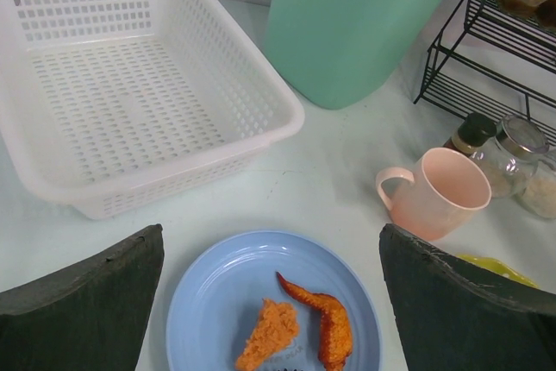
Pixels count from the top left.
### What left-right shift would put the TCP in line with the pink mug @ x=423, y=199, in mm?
166 to the right

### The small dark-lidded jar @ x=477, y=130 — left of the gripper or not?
no

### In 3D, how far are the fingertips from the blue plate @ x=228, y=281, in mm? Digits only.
233

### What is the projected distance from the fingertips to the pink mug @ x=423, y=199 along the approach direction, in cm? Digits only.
17.1

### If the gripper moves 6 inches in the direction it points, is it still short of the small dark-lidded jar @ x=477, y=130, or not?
yes

